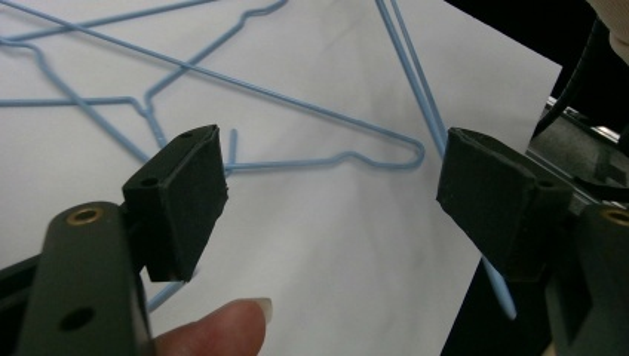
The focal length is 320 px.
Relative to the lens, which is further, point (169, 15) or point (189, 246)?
point (169, 15)

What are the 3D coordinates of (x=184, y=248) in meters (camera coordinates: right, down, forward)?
(-0.033, 0.018, 0.082)

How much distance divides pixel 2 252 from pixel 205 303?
125 millimetres

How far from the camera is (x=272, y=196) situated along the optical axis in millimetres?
246

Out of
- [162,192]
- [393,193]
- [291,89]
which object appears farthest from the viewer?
[291,89]

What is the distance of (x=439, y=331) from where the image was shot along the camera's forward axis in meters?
0.222

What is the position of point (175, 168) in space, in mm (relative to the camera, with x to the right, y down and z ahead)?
(-34, -2, 79)

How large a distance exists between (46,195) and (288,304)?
0.178 m

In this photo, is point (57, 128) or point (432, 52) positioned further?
point (432, 52)

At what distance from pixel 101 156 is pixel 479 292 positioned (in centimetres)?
30.0

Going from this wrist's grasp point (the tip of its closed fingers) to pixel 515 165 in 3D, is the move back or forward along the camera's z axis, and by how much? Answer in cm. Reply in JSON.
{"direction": "back", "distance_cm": 2.7}

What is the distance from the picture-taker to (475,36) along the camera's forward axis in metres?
0.400

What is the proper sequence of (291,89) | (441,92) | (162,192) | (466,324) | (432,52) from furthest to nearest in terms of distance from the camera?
1. (432,52)
2. (441,92)
3. (291,89)
4. (466,324)
5. (162,192)

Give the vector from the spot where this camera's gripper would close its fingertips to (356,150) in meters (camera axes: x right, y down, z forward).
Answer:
(0.032, -0.020, 0.175)

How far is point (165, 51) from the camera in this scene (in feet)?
0.968

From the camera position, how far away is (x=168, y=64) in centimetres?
28.8

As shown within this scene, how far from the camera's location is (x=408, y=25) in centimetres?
38.6

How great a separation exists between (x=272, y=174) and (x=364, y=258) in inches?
3.76

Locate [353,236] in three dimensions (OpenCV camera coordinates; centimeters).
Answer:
(3.0, 4.4, 24.4)

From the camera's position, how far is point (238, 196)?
0.241 metres

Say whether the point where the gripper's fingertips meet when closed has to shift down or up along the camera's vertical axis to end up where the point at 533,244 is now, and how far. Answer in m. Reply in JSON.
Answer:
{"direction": "down", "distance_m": 0.021}

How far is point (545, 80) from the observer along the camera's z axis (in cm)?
38.2

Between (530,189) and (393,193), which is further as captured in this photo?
(393,193)

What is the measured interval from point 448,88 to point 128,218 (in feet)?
1.138

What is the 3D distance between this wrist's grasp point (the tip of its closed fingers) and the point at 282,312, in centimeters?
13.8

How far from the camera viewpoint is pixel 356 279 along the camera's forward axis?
0.228 metres

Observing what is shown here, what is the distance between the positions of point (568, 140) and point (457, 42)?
1.217 metres
